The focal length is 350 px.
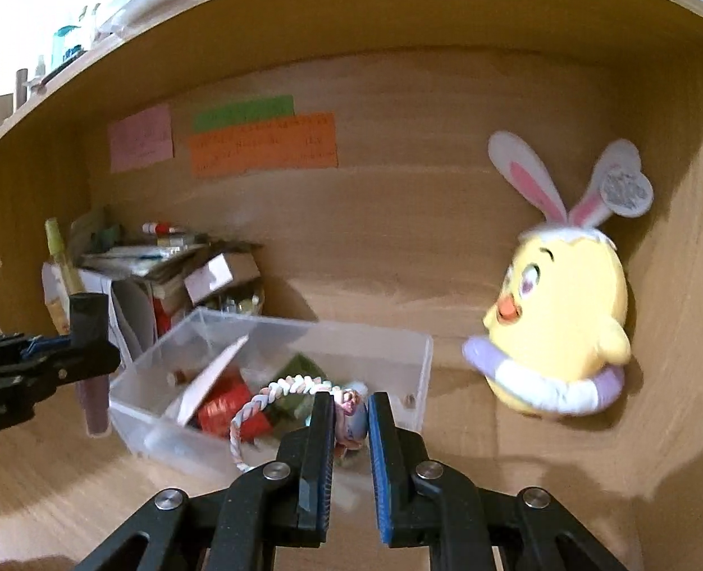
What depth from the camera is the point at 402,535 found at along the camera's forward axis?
59mm

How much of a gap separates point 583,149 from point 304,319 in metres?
0.412

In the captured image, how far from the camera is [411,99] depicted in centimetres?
32.8

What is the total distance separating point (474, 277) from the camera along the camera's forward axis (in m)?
0.392

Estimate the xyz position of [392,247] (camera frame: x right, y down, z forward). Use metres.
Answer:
(0.048, -0.045, 0.404)

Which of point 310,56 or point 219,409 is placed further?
point 310,56

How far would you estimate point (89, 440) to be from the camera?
0.266 m

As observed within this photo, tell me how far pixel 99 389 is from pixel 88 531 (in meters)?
0.162

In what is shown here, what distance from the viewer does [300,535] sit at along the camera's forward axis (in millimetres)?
59

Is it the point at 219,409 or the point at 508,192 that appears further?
the point at 508,192

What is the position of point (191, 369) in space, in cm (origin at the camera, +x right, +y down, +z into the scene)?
(-17.5, 8.9, 34.2)

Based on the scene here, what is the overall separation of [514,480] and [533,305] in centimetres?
14.6

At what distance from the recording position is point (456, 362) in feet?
1.253

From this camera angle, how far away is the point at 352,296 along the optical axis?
44.3 cm

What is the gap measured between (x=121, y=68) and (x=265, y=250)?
295 mm

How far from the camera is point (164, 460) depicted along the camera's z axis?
0.248m

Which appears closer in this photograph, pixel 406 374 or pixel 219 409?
pixel 219 409

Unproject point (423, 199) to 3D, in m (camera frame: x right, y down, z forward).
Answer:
(0.079, -0.096, 0.372)

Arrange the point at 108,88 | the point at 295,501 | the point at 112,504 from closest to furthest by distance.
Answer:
the point at 295,501
the point at 112,504
the point at 108,88

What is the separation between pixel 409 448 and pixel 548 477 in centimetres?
23.3

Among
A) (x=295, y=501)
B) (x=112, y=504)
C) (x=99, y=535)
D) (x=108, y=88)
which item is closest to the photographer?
(x=295, y=501)

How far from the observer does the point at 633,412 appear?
21.9 centimetres

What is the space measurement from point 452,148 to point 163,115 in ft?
1.271
